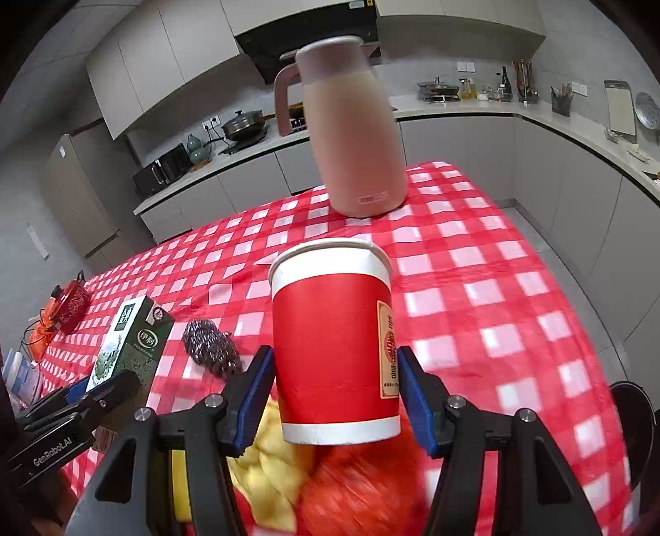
Compare the depth of pixel (282, 351) and pixel (182, 127); which is closer to the camera?

Pixel (282, 351).

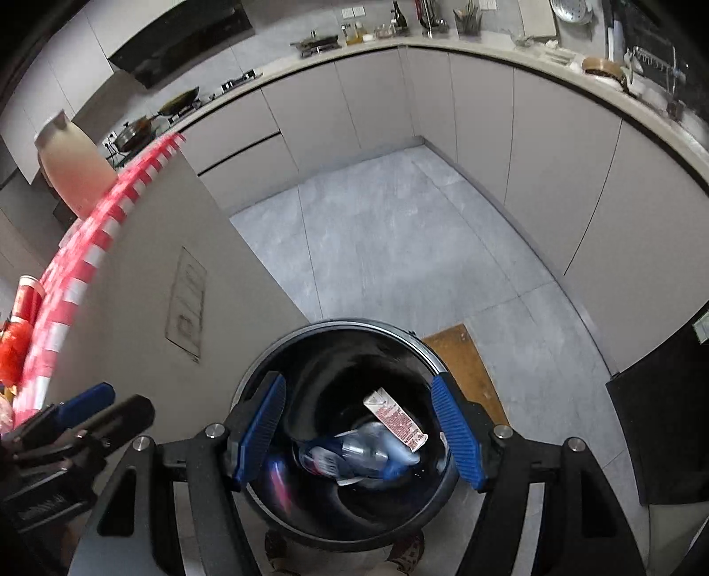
Compare the depth of pixel (413, 361) and pixel (556, 134); which is closer to the camera?

Pixel (413, 361).

